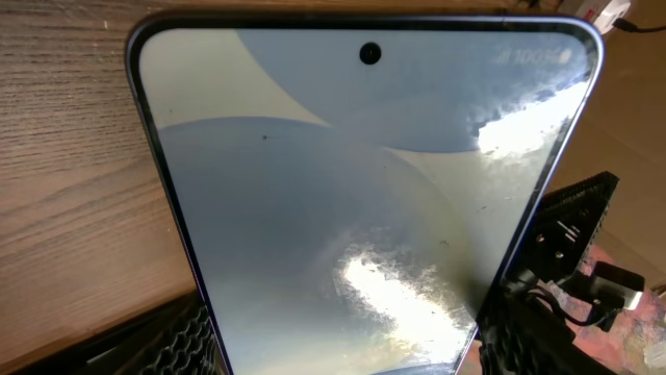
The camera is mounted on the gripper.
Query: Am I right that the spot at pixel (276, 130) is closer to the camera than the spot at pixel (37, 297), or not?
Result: Yes
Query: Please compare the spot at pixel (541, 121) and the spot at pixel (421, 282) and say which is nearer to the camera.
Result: The spot at pixel (541, 121)
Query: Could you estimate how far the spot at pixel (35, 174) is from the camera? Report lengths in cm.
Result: 17.0 centimetres
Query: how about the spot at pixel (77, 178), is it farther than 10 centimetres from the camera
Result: Yes
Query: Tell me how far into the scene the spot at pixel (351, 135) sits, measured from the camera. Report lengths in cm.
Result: 6.5 centimetres
